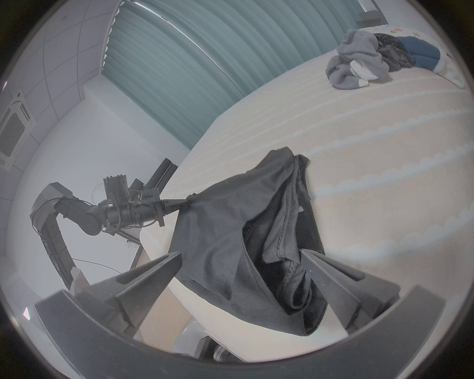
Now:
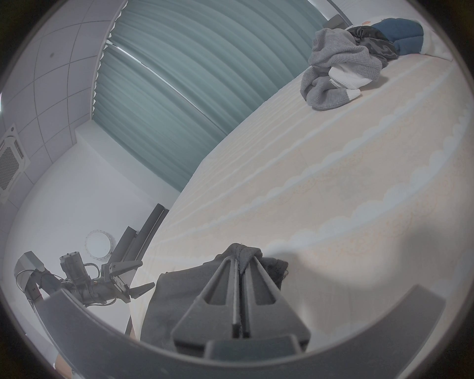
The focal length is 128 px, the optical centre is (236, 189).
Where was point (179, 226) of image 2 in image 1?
[204, 166]
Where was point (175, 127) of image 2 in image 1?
[192, 82]
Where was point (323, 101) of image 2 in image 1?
[341, 83]
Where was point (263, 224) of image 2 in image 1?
[292, 146]
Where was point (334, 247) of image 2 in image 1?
[334, 151]
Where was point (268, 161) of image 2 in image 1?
[294, 115]
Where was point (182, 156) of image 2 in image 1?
[195, 112]
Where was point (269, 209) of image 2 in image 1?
[295, 139]
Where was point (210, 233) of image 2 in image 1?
[245, 159]
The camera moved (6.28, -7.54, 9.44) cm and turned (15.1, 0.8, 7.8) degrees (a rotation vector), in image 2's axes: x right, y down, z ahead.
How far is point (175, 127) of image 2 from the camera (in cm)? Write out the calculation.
In image 1: (192, 82)
Lens distortion: too large to triangulate
Estimated depth ≈ 153.7 cm
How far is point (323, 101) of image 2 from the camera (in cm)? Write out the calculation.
In image 1: (341, 83)
Lens distortion: too large to triangulate
Estimated depth ≈ 18.6 cm
